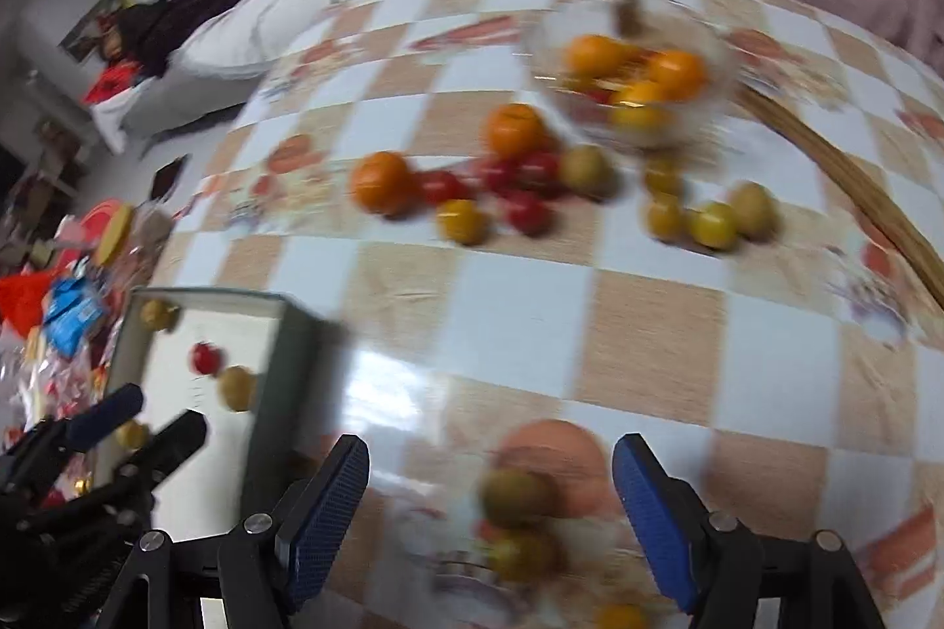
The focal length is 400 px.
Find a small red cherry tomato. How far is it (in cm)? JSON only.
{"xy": [442, 186], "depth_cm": 20.0}
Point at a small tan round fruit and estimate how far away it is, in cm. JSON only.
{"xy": [752, 204], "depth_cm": 15.3}
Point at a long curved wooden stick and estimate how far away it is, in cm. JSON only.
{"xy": [770, 112], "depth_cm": 17.7}
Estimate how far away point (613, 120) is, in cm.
16.8
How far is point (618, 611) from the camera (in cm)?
12.8
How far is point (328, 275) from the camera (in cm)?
22.3
